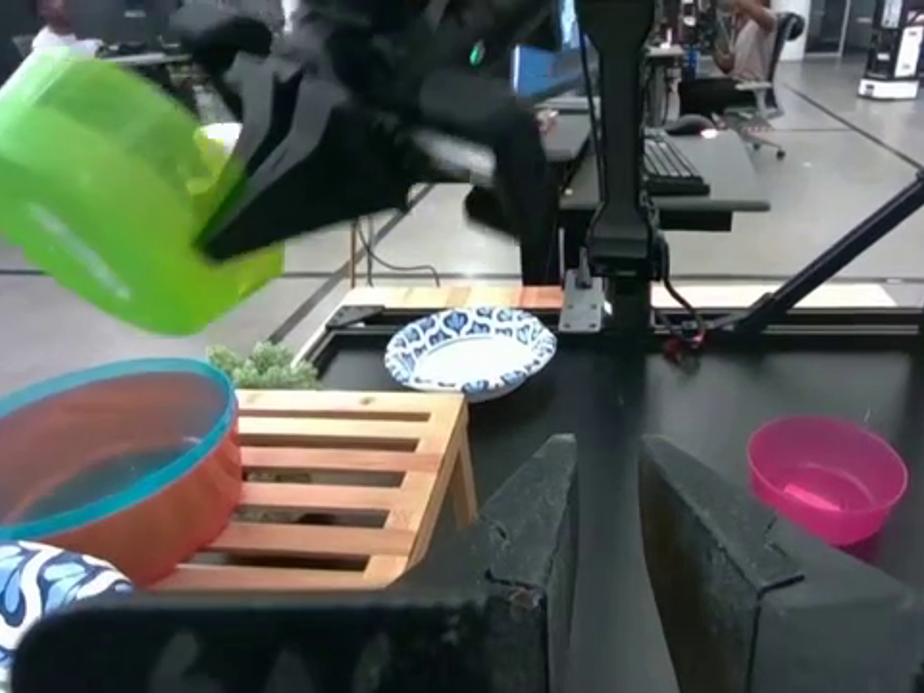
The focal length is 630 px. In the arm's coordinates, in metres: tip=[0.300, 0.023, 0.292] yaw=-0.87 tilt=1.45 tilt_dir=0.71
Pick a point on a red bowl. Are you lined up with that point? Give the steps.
Red bowl: pixel (77, 462)
Spot straight below the gripper: below the picture
Offset right in the picture ≈ -0.242 m
Offset up in the picture ≈ 0.148 m
Picture right, in the arm's axes = (cos(yaw), sin(yaw)) = (cos(-0.87), sin(-0.87)) = (0.645, -0.764)
Picture up, in the arm's axes = (-sin(yaw), cos(yaw)) = (0.764, 0.645)
Move = offset right · picture right + offset up · picture up = -0.242 · (0.645, -0.764) + 0.148 · (0.764, 0.645) = (-0.043, 0.280) m
Goal = tip + move = (0.300, 0.023) + (-0.043, 0.280) = (0.257, 0.303) m
Distance to move = √((-0.043)² + 0.280²) = 0.283 m
Lined up (within 0.02 m)? 0.283 ≥ 0.02, so no
